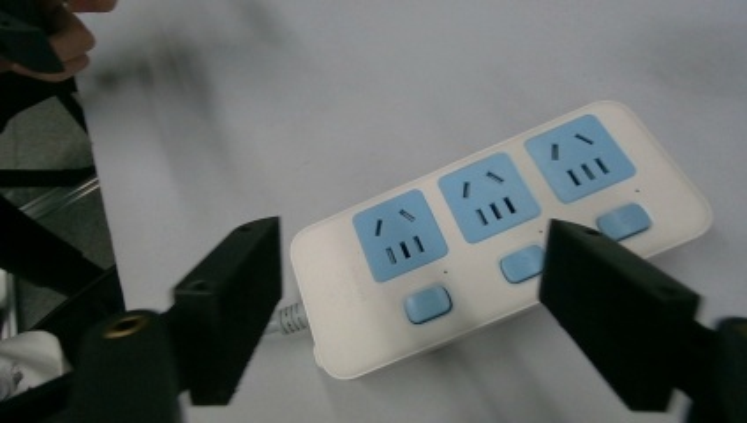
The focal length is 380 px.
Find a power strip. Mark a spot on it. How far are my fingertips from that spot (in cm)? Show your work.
Where the fingertips would meet: at (403, 233), depth ≈ 11.2 cm
Power strip: at (418, 265), depth ≈ 16.2 cm
Forward = object depth − fingertip depth = 16.2 − 11.2 = 5.0 cm
Right of the fingertips ≈ 1.0 cm
Down from the fingertips ≈ 1.6 cm
Distance = √(forward² + right² + down²) = √(5.0² + 1.0² + 1.6²) = 5.3 cm
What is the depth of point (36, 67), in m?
0.170
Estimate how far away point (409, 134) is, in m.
0.227
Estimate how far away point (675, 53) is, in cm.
20.8
